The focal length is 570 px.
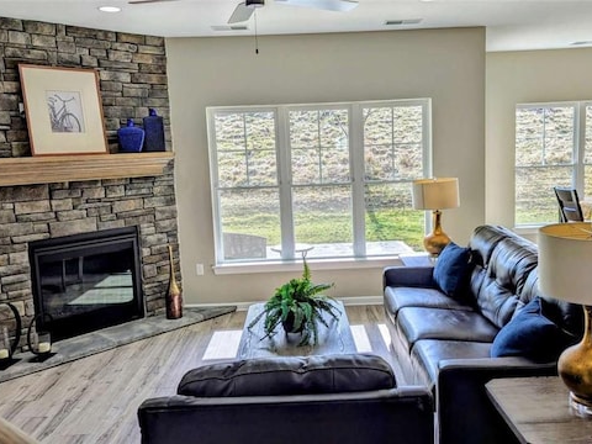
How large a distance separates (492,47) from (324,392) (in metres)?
5.86

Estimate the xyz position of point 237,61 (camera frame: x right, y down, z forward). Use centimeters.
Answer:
(-56, -156, 555)

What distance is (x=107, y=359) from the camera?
4.61 m

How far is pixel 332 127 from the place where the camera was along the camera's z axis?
5.68 meters

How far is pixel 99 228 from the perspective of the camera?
5.23m

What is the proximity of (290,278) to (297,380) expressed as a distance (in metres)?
3.98

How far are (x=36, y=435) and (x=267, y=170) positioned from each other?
10.4ft

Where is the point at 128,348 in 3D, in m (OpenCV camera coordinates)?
(-1.39, 1.06, 4.84)

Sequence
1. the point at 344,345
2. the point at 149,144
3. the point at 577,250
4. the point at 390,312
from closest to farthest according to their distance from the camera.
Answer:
the point at 577,250 → the point at 344,345 → the point at 390,312 → the point at 149,144

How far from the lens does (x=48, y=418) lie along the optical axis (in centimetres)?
364

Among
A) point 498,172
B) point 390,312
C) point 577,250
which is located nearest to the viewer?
point 577,250

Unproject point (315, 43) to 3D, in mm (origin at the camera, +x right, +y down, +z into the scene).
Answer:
(187, -1720, 5509)

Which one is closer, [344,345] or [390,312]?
[344,345]

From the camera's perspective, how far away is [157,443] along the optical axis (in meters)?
1.79

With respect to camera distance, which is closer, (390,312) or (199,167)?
(390,312)

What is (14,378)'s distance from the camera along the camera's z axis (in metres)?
4.26

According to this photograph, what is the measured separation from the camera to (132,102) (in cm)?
539

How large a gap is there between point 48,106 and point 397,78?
3.16 metres

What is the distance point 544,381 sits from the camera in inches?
93.6

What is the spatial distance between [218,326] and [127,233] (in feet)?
4.01

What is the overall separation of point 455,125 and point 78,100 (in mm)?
3494

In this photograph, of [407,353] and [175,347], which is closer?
[407,353]

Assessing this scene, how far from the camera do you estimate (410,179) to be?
5.76 meters
